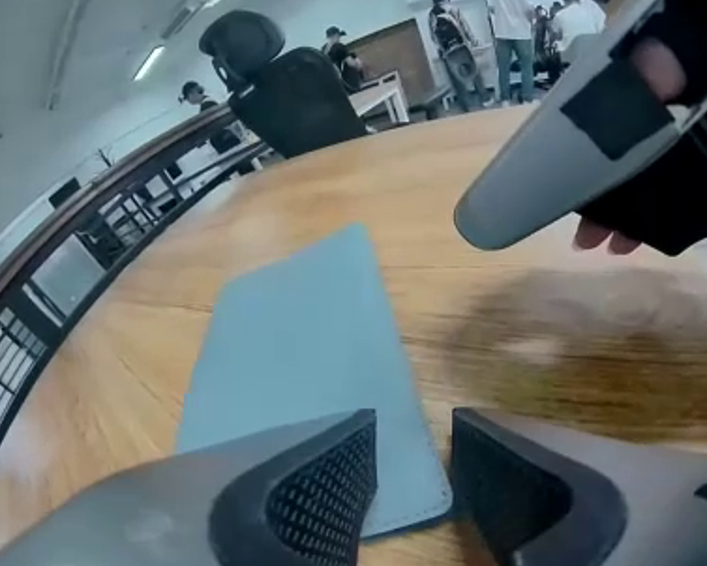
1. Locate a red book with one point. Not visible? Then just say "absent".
absent
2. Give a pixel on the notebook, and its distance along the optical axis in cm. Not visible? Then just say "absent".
(306, 357), 17 cm
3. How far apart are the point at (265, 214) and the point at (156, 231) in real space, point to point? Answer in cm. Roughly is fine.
63
